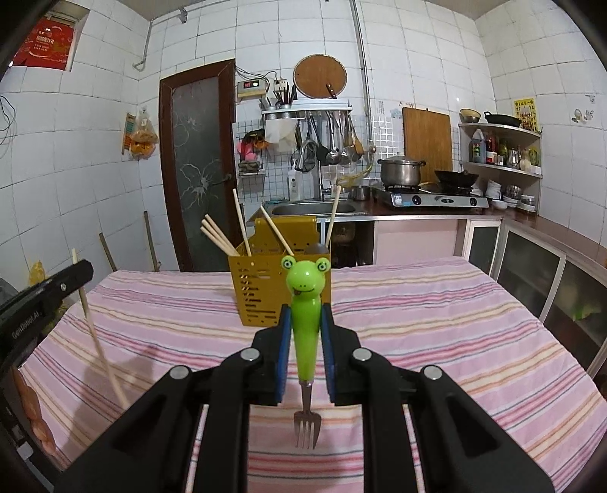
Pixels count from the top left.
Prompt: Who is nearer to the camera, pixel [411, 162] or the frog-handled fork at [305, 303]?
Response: That would be the frog-handled fork at [305, 303].

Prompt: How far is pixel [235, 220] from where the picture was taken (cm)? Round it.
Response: Somewhere near 168 cm.

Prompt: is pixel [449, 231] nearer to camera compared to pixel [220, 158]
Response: yes

